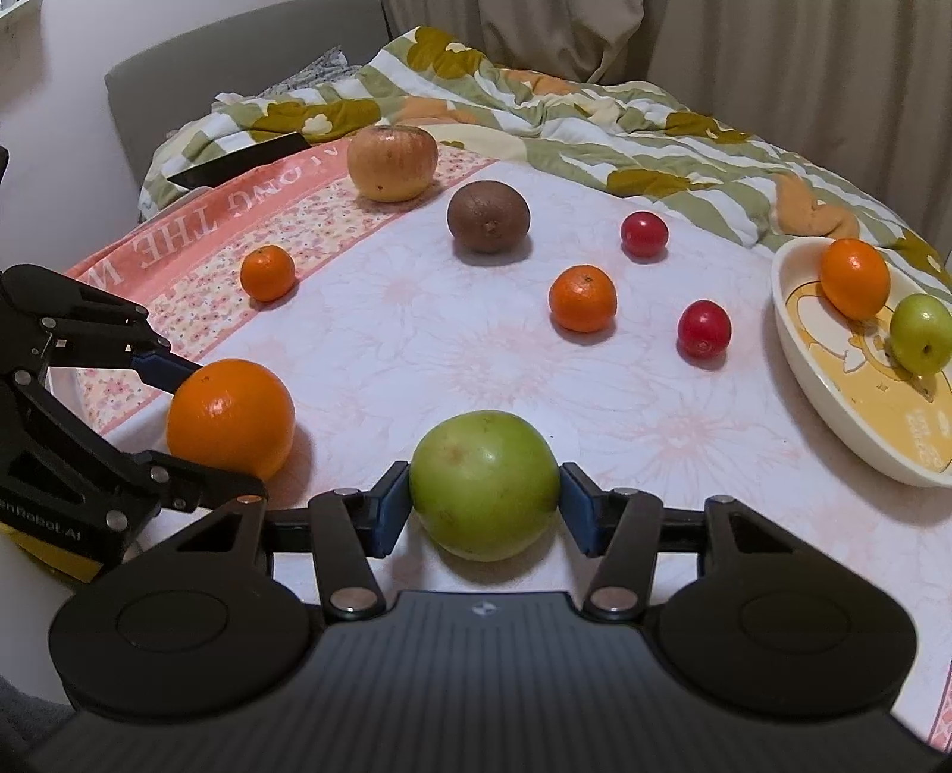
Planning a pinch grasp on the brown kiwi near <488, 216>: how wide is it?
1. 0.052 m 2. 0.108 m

1

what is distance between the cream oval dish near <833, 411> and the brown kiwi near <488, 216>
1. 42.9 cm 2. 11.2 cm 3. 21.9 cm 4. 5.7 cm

3

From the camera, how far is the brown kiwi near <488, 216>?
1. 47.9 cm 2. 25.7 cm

2

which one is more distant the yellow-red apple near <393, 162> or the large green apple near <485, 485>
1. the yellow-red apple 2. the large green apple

1

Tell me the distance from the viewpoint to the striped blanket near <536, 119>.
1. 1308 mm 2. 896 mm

2

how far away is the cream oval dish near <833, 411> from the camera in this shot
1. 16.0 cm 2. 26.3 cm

1

